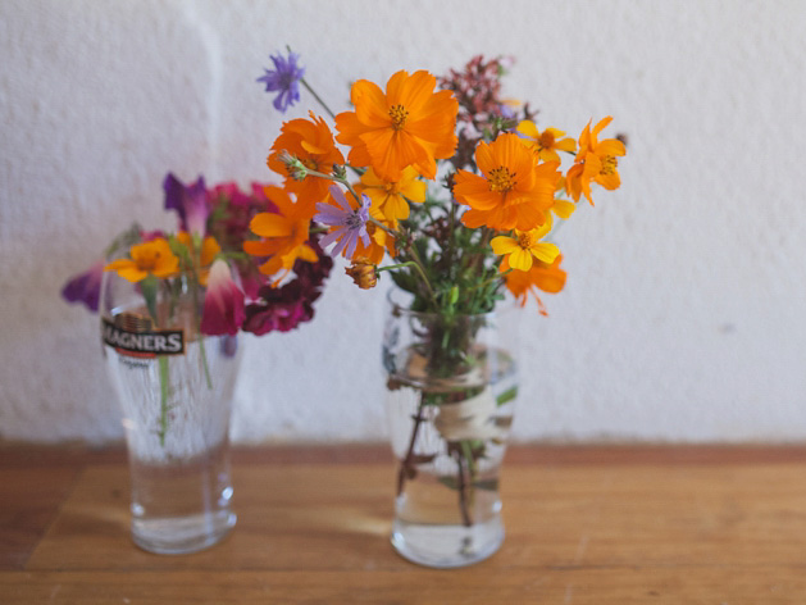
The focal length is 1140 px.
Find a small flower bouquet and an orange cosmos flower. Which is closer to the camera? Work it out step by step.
Small flower bouquet: pixel (441, 249), depth ~ 58.9 cm
Orange cosmos flower: pixel (400, 124), depth ~ 53.3 cm
Depths: 53.3 < 58.9
Closer: orange cosmos flower
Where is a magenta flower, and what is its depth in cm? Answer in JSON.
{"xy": [290, 298], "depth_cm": 58.8}
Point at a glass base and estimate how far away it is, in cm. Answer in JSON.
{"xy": [447, 542], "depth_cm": 62.5}
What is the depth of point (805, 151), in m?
0.728
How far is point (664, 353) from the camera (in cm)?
74.9
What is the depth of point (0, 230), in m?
0.700
